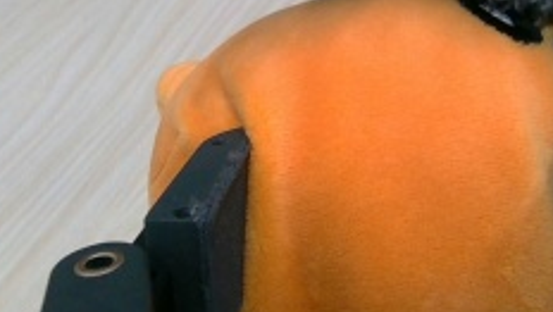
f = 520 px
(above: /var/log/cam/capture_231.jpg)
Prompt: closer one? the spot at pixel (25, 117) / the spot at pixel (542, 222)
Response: Between the spot at pixel (25, 117) and the spot at pixel (542, 222), the one closer to the camera is the spot at pixel (542, 222).

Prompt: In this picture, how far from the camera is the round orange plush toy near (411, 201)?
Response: Looking through the camera, the round orange plush toy near (411, 201) is about 7.6 cm away.

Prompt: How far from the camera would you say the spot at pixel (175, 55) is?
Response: The picture puts the spot at pixel (175, 55) at a depth of 29.9 cm.

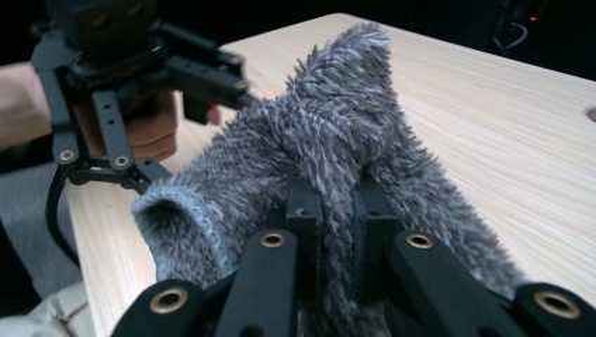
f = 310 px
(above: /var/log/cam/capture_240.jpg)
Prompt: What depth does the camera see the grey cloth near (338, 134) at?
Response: Seen from the camera, the grey cloth near (338, 134) lies at a depth of 8.6 cm.

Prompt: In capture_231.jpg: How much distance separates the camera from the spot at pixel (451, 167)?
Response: The camera depth at the spot at pixel (451, 167) is 7.6 cm.

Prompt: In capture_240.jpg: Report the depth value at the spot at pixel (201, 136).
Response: Looking through the camera, the spot at pixel (201, 136) is about 36.3 cm away.

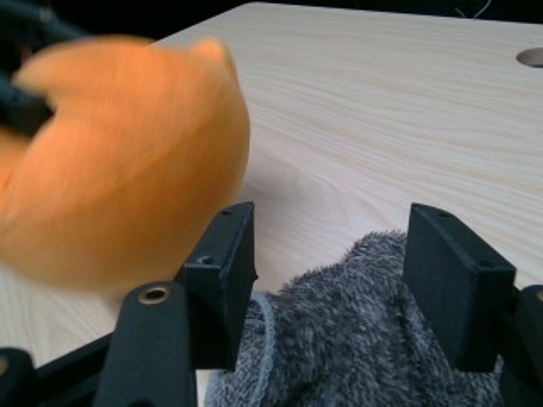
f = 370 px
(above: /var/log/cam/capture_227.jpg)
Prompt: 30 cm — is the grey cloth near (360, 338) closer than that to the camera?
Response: Yep.

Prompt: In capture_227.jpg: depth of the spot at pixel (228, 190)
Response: The range from the camera to the spot at pixel (228, 190) is 17.9 cm.

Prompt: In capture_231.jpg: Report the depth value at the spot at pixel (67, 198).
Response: The spot at pixel (67, 198) is at a depth of 24.7 cm.

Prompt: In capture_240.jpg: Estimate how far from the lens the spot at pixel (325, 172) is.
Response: Relative to the camera, the spot at pixel (325, 172) sits at a depth of 8.7 cm.

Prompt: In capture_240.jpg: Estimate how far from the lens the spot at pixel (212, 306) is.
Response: Along the camera's viewing axis, the spot at pixel (212, 306) is 6.3 cm out.

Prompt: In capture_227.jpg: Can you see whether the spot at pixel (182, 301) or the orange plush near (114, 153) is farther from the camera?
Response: Of the pair the spot at pixel (182, 301) and the orange plush near (114, 153), the one farther out is the orange plush near (114, 153).

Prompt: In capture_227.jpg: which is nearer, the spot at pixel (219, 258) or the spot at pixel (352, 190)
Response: Measured from the camera, the closer of the spot at pixel (219, 258) and the spot at pixel (352, 190) is the spot at pixel (219, 258).

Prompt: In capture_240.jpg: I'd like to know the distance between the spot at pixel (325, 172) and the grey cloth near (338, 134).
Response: The estimated distance from the grey cloth near (338, 134) to the spot at pixel (325, 172) is 1.1 cm.

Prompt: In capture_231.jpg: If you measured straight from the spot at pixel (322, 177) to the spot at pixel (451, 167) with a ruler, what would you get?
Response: Straight-line distance, the spot at pixel (322, 177) to the spot at pixel (451, 167): 2.0 cm.

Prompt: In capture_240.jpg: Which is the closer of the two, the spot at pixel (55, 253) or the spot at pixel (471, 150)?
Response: Of the spot at pixel (55, 253) and the spot at pixel (471, 150), the one in front from the camera's view is the spot at pixel (471, 150).

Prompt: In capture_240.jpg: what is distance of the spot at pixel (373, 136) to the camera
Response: The distance from the camera to the spot at pixel (373, 136) is 8.8 cm.

